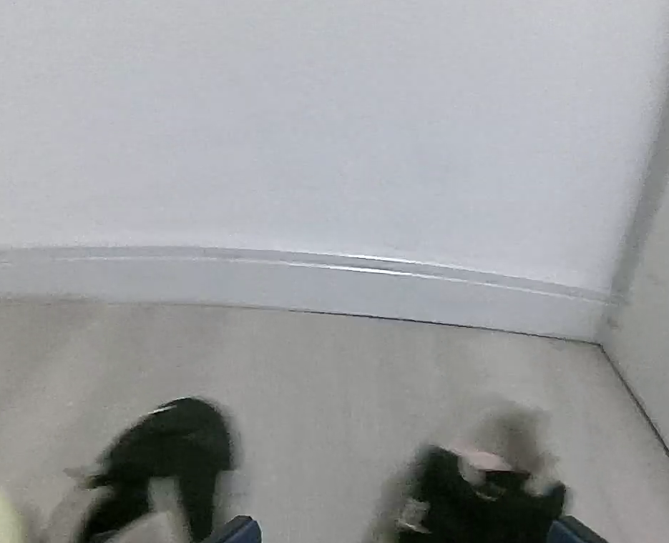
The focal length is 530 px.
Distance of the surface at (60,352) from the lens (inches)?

17.4 inches

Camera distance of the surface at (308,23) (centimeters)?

46.5 centimeters

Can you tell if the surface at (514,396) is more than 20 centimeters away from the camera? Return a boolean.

true

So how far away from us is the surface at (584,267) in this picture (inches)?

21.2 inches

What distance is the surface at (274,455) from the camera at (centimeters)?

34.2 centimeters

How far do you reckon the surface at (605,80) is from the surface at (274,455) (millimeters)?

454 millimeters

